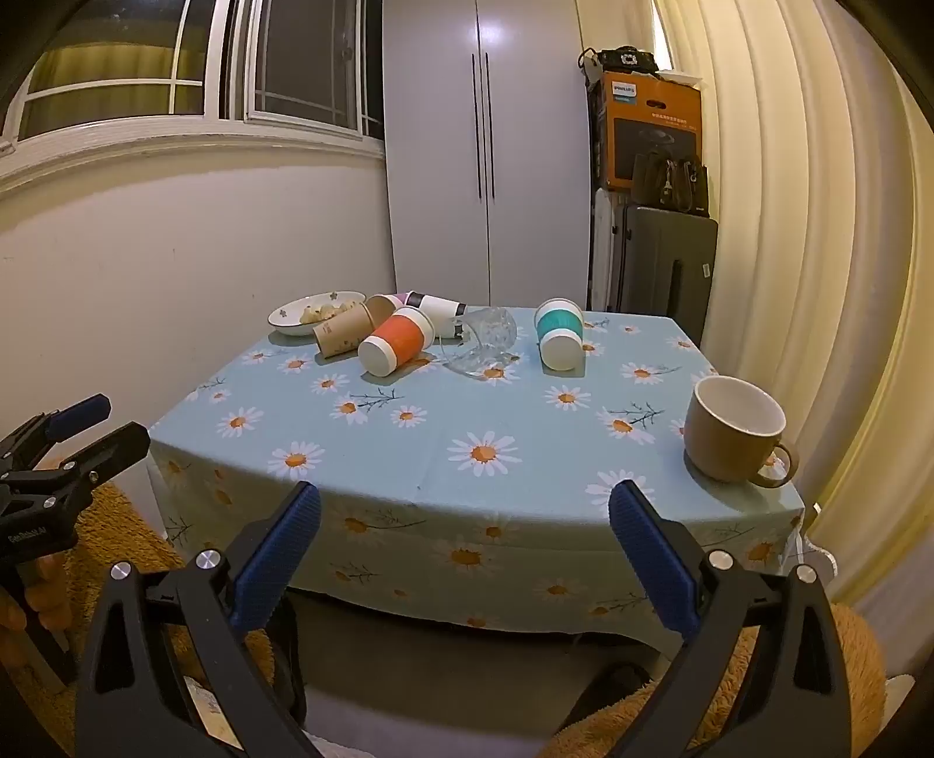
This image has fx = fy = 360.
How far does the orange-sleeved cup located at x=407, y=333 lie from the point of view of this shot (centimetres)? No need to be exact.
47 cm or so.

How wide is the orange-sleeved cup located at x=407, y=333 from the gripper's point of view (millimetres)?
My estimate is 61 mm.

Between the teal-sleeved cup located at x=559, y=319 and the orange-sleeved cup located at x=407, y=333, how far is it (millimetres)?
Straight line: 202 mm.

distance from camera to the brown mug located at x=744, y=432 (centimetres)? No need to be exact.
That's 22 cm.

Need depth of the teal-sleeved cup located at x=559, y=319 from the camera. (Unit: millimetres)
Around 457 mm.

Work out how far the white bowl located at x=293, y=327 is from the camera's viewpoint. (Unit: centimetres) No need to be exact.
That's 58 cm.

